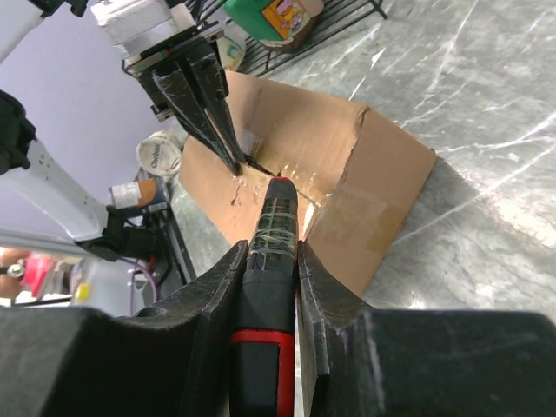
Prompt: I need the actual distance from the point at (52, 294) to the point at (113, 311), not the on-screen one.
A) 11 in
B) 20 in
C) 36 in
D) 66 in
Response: C)

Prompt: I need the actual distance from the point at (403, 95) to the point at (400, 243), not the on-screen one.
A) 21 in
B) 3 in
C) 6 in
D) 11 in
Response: C)

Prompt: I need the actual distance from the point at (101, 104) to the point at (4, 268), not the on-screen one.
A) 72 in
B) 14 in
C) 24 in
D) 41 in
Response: D)

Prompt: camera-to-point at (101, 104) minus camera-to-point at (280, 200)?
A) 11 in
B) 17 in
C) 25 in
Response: C)

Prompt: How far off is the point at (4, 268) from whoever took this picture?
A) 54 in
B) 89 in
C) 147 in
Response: A)

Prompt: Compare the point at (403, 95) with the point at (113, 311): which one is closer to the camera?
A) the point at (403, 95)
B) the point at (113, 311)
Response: A)

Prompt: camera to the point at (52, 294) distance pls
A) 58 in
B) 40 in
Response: A)

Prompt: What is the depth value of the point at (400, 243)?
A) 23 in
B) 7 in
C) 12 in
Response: C)

